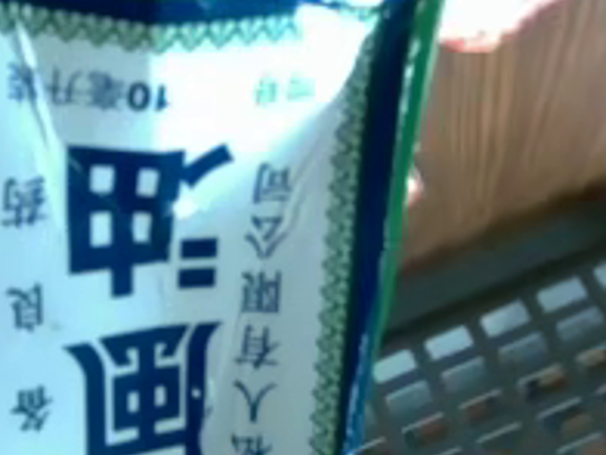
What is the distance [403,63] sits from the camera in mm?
60

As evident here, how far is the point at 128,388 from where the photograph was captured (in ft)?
0.189

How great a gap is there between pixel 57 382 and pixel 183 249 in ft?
0.034

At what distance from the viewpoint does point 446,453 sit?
602 millimetres

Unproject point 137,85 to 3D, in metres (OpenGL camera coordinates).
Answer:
(-0.009, 0.007, -0.052)

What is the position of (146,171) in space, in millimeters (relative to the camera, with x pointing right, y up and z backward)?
(-9, 3, -54)

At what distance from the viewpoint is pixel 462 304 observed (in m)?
0.646

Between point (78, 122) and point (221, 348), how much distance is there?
1.6 centimetres

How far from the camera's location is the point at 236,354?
0.197ft

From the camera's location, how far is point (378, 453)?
606 millimetres

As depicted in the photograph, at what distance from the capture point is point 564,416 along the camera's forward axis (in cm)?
60.6

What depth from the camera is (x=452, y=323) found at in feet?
2.099

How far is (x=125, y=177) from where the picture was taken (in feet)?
0.176

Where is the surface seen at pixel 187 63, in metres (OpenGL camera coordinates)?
(-0.006, 0.008, -0.053)
